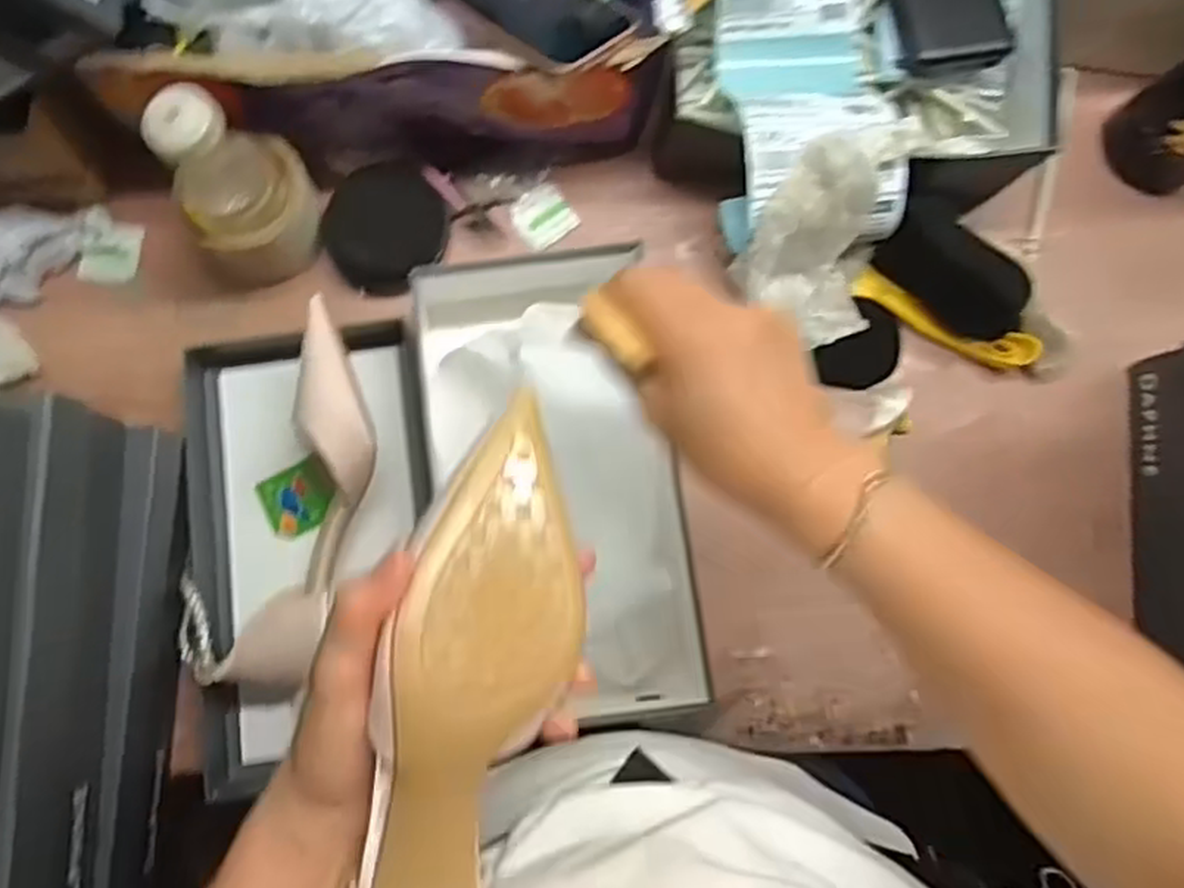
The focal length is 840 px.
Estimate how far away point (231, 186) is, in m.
0.522
